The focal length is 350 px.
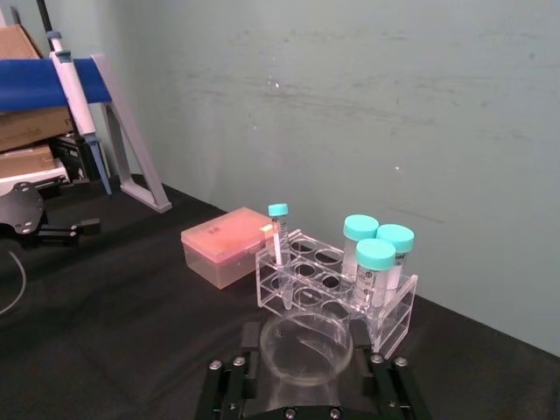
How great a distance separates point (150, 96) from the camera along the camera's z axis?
1.258 m

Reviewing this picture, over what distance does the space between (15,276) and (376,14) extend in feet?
2.383

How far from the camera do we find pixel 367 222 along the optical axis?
34.9 centimetres

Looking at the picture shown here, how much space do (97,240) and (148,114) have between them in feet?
2.871

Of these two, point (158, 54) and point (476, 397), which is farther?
point (158, 54)

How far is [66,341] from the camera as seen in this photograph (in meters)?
0.374

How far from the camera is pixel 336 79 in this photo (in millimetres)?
723

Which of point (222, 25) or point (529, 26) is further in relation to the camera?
point (222, 25)

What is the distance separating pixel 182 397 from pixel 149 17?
3.797ft

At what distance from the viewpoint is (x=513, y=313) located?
64.5cm

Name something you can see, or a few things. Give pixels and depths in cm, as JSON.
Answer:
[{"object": "pipette stand", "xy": [94, 81], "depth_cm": 55.2}]

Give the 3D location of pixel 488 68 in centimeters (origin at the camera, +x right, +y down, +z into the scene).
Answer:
(32.9, -22.3, 53.7)

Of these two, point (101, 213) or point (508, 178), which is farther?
point (101, 213)

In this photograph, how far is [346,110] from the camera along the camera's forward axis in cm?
73.3

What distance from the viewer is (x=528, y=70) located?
1.659ft

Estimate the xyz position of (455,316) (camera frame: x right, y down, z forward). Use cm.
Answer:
(20.3, 12.2, 39.5)

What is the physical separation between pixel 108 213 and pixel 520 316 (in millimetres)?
803

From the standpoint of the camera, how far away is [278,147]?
2.975 ft
